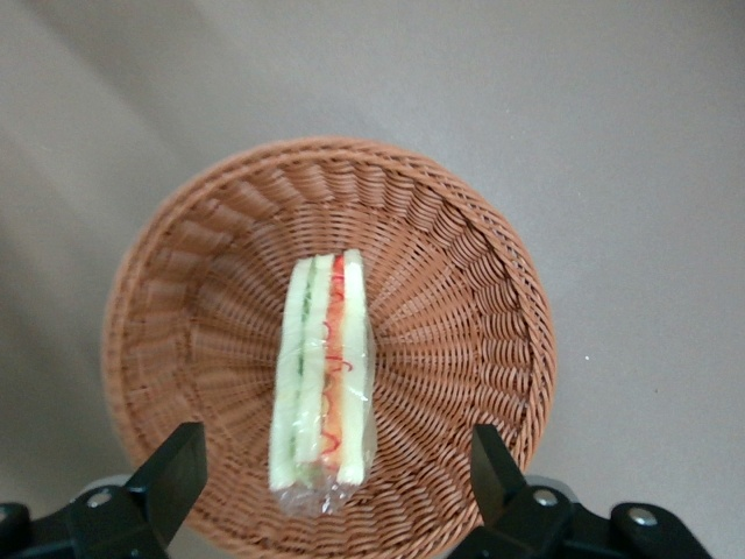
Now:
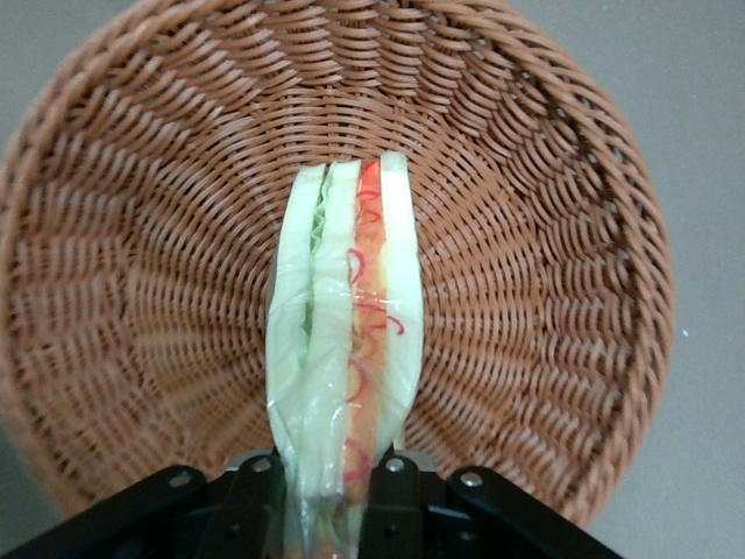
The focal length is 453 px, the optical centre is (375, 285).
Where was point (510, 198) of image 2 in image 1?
[452, 271]
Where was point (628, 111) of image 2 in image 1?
[533, 206]
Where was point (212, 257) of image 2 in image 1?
[250, 320]
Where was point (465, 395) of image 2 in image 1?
[428, 408]
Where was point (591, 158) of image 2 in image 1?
[495, 253]
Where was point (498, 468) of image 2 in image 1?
[454, 459]
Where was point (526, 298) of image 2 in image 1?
[468, 339]
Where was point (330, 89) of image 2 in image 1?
[326, 204]
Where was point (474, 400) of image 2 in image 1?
[435, 411]
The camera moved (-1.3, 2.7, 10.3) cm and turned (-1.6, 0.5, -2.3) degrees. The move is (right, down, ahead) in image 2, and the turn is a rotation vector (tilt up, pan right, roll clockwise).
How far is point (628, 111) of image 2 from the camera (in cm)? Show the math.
Match in image 1: (533, 206)
Lens distortion: small
With the camera's turn undone = (533, 206) rotated by (1.6, -0.5, 2.3) degrees = (533, 200)
Disparity in x = 533 - 628 = -95 px
Pixels from centre = 533 - 375 = 158 px
Depth = (focal length × move right - pixels from centre × move ahead) / disparity = (453 × (-1.3) - 158 × 10.3) / (-95) = (-588.9 - 1627.4) / (-95) = -2216.3 / (-95) = 23.3 cm
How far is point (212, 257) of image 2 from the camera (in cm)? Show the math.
Match in image 1: (250, 320)
Lens distortion: small
With the camera's turn undone = (250, 320) rotated by (1.6, -0.5, 2.3) degrees = (245, 302)
Disparity in y = 302 - 257 = 45 px
Pixels from centre = 302 - 285 = 17 px
Depth = (focal length × move down - pixels from centre × move ahead) / disparity = (453 × 2.7 - 17 × 10.3) / 45 = (1223.1 - 175.1) / 45 = 1048 / 45 = 23.3 cm
